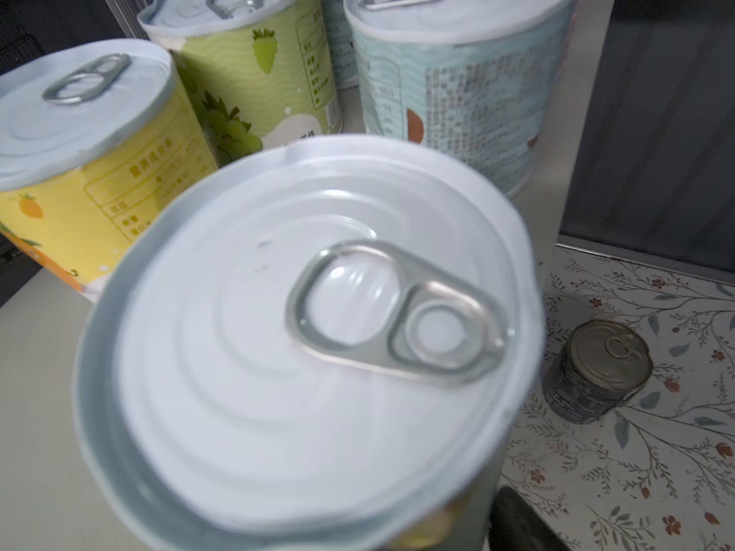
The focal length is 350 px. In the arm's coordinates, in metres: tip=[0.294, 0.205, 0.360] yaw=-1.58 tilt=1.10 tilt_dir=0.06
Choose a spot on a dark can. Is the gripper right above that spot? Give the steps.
Dark can: pixel (595, 371)
Going straight down, the gripper lands at: (363, 506)
Offset right in the picture: about 0.198 m
Offset up in the picture: about 0.138 m
Picture right, in the arm's axes = (cos(yaw), sin(yaw)) = (cos(-1.58), sin(-1.58)) = (-0.009, -1.000)
Picture up, in the arm's axes = (-sin(yaw), cos(yaw)) = (1.000, -0.009)
Move = offset right * picture right + offset up * picture up = 0.198 * (-0.009, -1.000) + 0.138 * (1.000, -0.009) = (0.136, -0.199) m
Goal = tip + move = (0.294, 0.205) + (0.136, -0.199) = (0.430, 0.006) m
Length of the move = sqrt(0.136^2 + (-0.199)^2) = 0.241 m
Lined up (within 0.02 m)? 0.241 >= 0.02, so no
